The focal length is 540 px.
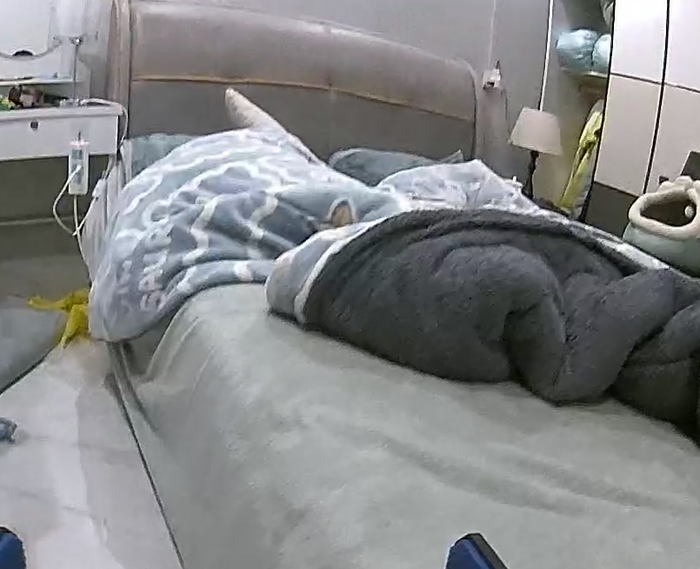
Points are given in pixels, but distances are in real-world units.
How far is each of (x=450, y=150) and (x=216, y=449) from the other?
6.194 ft

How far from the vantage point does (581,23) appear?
2.538 meters

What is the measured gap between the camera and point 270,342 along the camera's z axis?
58.5 centimetres

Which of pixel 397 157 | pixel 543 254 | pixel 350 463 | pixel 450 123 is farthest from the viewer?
pixel 450 123

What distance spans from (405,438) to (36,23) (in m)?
1.700

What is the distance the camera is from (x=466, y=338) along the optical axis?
525mm

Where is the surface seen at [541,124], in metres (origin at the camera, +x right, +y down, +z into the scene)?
(0.950, -0.794, 2.421)

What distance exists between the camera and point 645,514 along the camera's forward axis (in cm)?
37.4

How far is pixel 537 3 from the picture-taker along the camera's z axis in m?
2.458

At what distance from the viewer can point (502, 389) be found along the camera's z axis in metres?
0.554

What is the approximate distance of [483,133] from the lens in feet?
7.727

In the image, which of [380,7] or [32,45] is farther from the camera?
[380,7]

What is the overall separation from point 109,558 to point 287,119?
1.473 meters

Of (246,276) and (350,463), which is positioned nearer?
(350,463)

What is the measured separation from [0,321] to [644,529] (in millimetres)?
1455

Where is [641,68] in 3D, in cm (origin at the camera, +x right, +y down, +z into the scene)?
(144.6, -108.7, 216.4)

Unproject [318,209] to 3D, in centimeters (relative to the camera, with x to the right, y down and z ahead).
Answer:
(-4.3, -10.9, 77.4)

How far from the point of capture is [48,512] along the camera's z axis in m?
0.761

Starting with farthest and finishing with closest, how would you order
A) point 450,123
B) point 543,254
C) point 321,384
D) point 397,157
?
point 450,123, point 397,157, point 543,254, point 321,384

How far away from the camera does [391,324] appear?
551 millimetres

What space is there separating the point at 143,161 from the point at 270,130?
34.0 centimetres

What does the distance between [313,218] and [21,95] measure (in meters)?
1.150

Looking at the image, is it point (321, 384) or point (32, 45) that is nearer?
point (321, 384)
